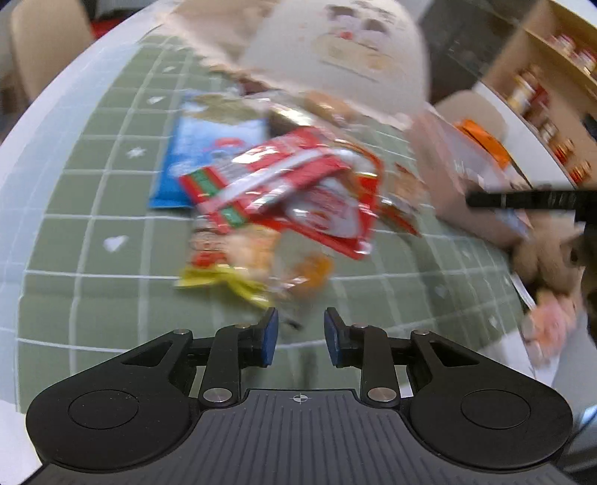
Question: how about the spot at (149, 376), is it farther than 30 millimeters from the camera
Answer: yes

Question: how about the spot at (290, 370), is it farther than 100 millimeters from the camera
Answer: yes

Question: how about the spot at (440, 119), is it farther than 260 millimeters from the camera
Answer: yes

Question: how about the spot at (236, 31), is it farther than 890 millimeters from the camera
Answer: no

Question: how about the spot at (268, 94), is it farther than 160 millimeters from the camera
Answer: yes

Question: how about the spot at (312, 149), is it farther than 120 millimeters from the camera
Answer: yes

